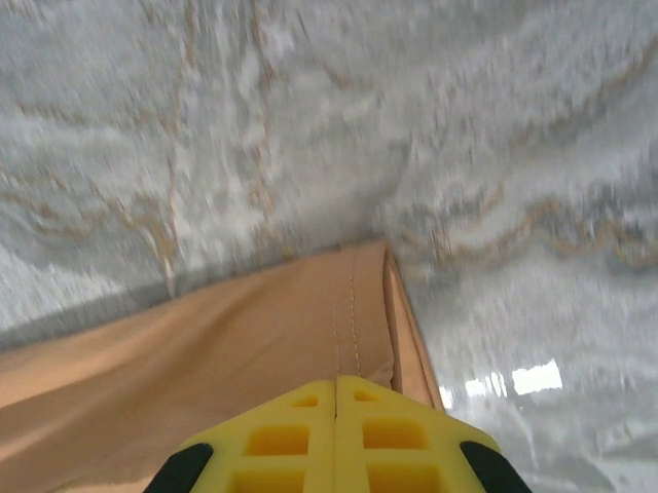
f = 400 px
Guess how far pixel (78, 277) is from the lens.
18.1 centimetres
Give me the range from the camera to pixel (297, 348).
16.2 centimetres
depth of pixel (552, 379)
15.4 centimetres
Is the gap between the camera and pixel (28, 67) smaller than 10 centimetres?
no
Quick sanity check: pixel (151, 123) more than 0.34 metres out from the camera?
no
